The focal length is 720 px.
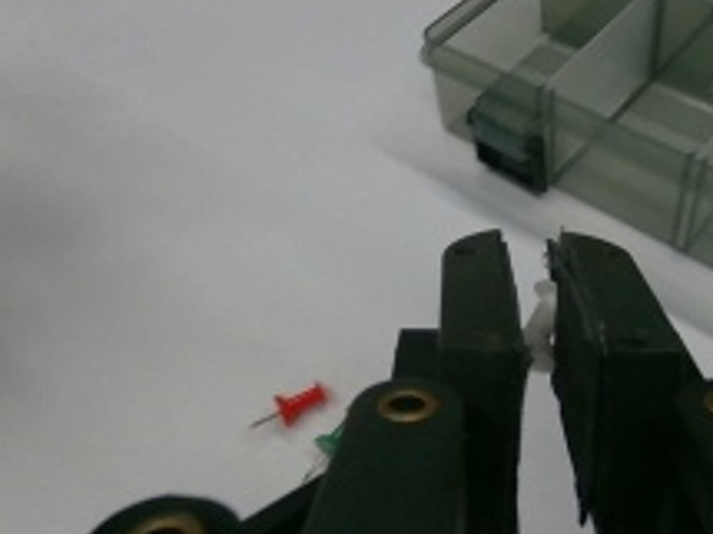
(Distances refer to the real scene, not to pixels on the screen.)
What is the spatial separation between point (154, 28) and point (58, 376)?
17.3 centimetres

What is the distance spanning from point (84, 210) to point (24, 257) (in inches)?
0.96

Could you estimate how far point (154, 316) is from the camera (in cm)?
23.5

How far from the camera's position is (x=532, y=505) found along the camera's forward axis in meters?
0.173

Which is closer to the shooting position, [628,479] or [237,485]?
[628,479]

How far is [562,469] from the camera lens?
0.177 m

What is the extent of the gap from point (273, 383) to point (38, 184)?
5.27 inches

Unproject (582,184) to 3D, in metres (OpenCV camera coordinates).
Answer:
(0.070, -0.026, 0.216)

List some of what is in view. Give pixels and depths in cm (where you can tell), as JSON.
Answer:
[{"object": "small white pushpin", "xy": [542, 320]}, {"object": "green pushpin", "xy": [326, 439]}, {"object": "red pushpin", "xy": [300, 406], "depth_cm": 19.9}]

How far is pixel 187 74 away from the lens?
1.008 feet

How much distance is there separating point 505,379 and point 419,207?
0.169 metres

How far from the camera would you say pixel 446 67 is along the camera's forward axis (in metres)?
0.222

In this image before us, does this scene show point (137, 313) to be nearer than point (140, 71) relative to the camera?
Yes

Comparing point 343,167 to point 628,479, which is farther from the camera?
point 343,167

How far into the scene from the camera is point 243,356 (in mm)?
218

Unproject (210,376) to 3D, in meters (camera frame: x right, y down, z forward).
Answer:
(-0.041, 0.031, 0.217)

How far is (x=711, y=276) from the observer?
198 mm

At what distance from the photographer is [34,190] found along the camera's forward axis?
282 mm
